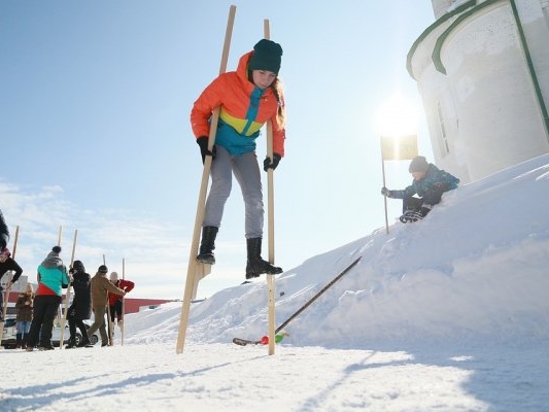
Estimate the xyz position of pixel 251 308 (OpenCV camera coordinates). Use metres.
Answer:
(-0.57, 2.54, 9.25)

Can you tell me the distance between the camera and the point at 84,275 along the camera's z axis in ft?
28.0

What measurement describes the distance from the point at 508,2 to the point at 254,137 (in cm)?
1160

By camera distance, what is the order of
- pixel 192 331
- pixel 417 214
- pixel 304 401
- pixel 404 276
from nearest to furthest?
pixel 304 401
pixel 404 276
pixel 417 214
pixel 192 331

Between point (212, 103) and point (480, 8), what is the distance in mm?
11650

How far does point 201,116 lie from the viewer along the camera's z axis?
3475 millimetres

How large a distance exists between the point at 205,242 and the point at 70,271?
8968 mm

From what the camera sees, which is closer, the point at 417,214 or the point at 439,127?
the point at 417,214

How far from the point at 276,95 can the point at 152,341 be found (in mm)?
9025

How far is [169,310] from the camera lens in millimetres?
18308

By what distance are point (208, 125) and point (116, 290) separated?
23.4 feet

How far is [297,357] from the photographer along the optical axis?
2.47 m

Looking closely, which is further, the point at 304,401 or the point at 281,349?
the point at 281,349

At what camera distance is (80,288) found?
27.7 ft

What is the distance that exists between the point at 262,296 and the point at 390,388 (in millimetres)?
8527

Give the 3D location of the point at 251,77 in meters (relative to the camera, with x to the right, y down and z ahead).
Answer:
(-0.21, -1.16, 3.37)

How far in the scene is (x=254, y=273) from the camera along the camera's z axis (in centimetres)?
319

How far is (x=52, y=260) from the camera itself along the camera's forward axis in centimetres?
725

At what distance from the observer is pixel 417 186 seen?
706 centimetres

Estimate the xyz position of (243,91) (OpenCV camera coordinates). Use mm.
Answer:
(-283, -1042, 3384)

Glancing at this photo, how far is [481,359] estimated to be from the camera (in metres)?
2.28

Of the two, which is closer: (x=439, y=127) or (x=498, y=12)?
(x=498, y=12)

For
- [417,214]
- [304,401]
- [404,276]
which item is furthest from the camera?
[417,214]
